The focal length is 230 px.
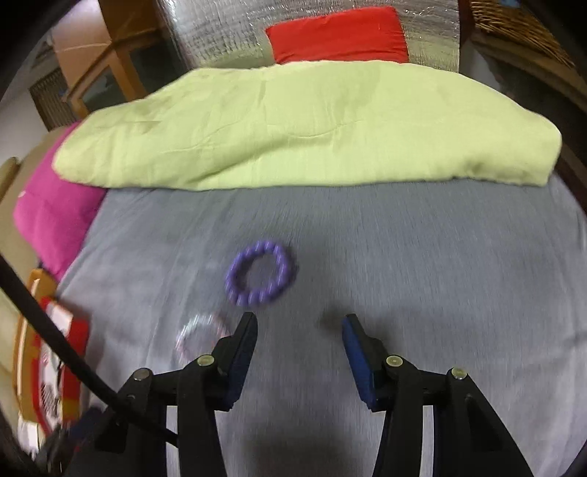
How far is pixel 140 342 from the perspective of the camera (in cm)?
17.4

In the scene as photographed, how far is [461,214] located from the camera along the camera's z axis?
0.178 m

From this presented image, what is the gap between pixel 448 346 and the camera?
0.123m

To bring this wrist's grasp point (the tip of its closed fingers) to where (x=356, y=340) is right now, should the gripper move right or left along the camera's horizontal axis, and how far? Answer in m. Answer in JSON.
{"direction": "right", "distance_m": 0.024}

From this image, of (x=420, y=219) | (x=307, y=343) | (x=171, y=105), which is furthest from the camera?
(x=171, y=105)

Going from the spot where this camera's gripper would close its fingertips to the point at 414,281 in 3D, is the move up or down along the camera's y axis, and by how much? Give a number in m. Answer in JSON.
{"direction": "up", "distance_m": 0.019}

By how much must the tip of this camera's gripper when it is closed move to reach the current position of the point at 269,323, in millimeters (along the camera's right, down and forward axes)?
(-22, 12, 32)

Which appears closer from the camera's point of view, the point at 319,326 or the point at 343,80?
the point at 319,326

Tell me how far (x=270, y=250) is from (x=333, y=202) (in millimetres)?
80

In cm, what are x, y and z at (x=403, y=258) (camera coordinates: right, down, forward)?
(8.5, 0.0, 16.8)

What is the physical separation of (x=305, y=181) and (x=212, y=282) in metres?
0.142

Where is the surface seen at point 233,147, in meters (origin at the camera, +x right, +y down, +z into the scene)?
(-0.072, -0.125, 0.224)

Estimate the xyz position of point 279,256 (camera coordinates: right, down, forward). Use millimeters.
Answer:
(-15, -2, 184)

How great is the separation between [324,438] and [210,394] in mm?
93

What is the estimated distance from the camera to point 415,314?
14.2cm

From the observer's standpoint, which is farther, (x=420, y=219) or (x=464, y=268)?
(x=420, y=219)

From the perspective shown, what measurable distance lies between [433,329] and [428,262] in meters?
0.056

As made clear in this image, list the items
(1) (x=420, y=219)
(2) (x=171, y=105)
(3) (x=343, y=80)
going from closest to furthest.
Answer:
(1) (x=420, y=219) < (3) (x=343, y=80) < (2) (x=171, y=105)

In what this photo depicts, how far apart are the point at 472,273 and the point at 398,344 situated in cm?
9.0

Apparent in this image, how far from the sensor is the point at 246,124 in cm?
21.3

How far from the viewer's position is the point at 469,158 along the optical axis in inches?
6.74

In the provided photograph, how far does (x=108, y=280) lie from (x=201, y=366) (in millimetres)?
274

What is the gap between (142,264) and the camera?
22.9cm

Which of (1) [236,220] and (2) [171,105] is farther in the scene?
(2) [171,105]

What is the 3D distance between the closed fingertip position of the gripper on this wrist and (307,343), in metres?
0.030

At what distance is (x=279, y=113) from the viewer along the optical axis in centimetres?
21.0

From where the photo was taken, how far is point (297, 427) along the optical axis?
0.117 m
